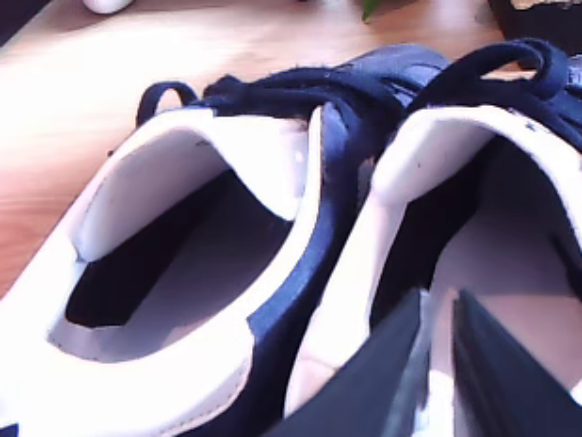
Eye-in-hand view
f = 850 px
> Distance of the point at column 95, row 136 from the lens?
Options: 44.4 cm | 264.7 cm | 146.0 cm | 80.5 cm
44.4 cm
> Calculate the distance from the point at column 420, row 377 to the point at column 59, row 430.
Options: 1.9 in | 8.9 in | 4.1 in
4.1 in
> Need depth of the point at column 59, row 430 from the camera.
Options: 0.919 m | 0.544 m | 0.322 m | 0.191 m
0.191 m
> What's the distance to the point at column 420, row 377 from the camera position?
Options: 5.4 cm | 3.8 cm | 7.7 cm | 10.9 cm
10.9 cm
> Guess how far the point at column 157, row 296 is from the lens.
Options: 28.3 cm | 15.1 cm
28.3 cm
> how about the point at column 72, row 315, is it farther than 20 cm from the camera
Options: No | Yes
Yes
